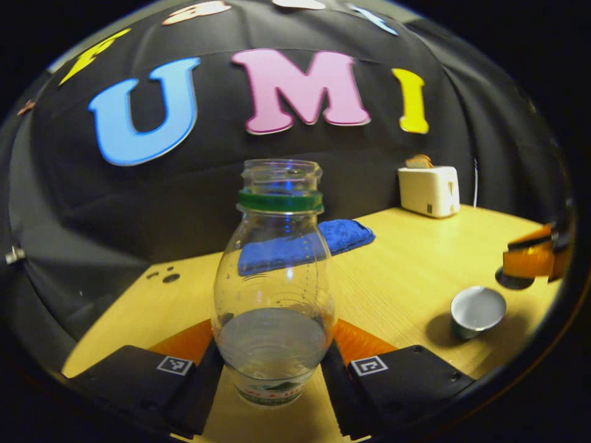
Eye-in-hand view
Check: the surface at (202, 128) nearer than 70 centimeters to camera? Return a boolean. True
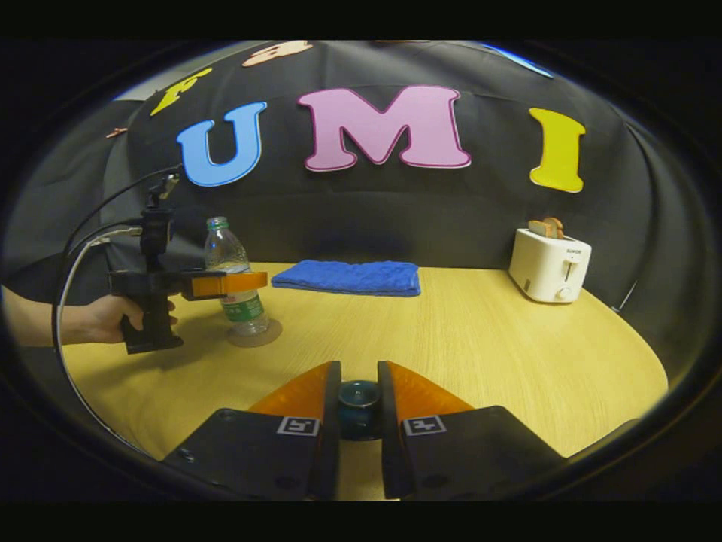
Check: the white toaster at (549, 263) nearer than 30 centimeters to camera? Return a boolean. False
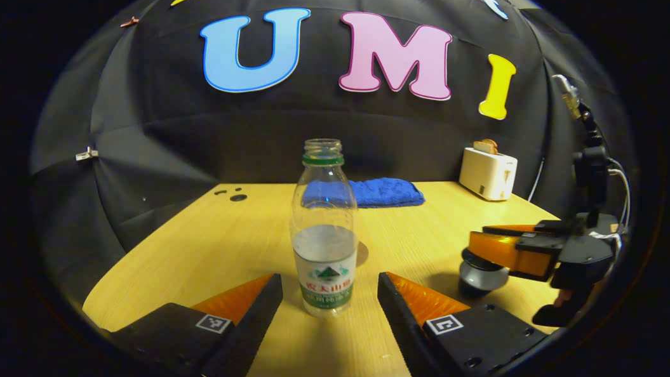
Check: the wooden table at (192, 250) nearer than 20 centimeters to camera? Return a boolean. False
